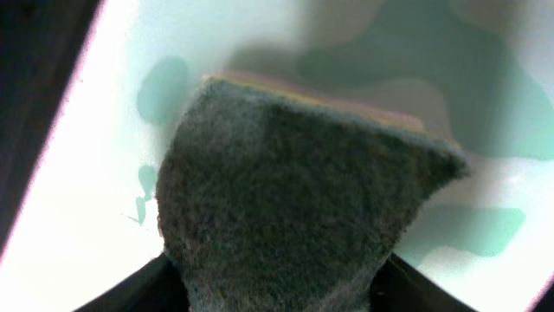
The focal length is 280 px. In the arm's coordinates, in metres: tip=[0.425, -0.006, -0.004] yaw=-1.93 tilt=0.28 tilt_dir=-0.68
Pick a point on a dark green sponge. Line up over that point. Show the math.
Dark green sponge: pixel (297, 181)
Spot straight below the gripper: (276, 255)
Error right in the image ≈ 0.003 m
Error up in the image ≈ 0.032 m
Image right, in the arm's axes = (cos(yaw), sin(yaw)) = (cos(-1.93), sin(-1.93)) = (-0.352, -0.936)
Image up, in the arm's axes = (-sin(yaw), cos(yaw)) = (0.936, -0.352)
Move = error right * image right + error up * image up = 0.003 * (-0.352, -0.936) + 0.032 * (0.936, -0.352) = (0.029, -0.014) m
Target = tip + move = (0.425, -0.006) + (0.029, -0.014) = (0.454, -0.020) m
Length of the move = sqrt(0.029^2 + (-0.014)^2) = 0.032 m
Lined up to begin with (within 0.02 m)? 0.032 >= 0.02, so no
